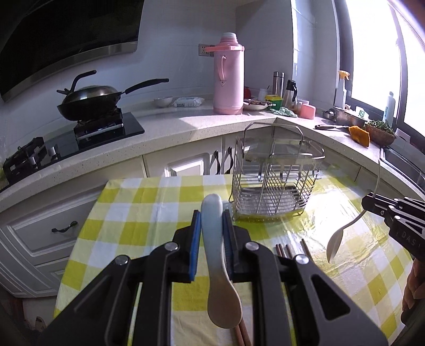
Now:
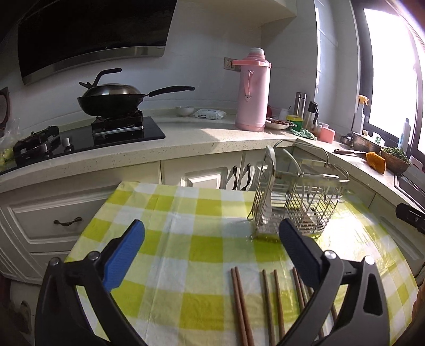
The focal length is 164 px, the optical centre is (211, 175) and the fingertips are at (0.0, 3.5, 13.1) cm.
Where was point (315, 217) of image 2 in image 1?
[294, 194]
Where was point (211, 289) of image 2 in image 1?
[198, 271]
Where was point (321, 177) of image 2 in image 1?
[293, 156]
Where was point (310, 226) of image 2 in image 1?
[290, 204]
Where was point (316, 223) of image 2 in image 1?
[296, 200]
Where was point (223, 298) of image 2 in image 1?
[210, 279]
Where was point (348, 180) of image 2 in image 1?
[323, 157]
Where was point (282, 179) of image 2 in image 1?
[252, 161]
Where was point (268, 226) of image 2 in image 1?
[248, 206]
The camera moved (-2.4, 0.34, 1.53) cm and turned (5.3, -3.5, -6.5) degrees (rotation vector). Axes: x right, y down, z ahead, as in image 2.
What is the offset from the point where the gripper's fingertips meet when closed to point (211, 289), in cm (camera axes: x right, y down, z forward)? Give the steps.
Same point in image 1: (198, 271)
Lens distortion: too large to triangulate
Depth by eye ≈ 19.4 cm
Right of the camera ≈ 0.0 cm
Down from the camera ≈ 16.3 cm
From the fingertips = (right, down, depth) − fingertips = (0.0, 16.3, 19.4) − (0.0, 3.5, 13.1) = (0.0, 12.8, 6.3) cm
Between the fingers? no
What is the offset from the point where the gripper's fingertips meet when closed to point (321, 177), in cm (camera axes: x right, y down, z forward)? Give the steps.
Same point in image 1: (293, 156)
Lens distortion: too large to triangulate
Depth by eye ≈ 19.9 cm
Right of the camera ≈ 15.8 cm
Down from the camera ≈ 0.4 cm
From the fingertips = (right, down, depth) − fingertips = (15.8, 0.4, 19.9) − (0.0, 3.5, 13.1) = (15.8, -3.1, 6.8) cm
Between the fingers? no
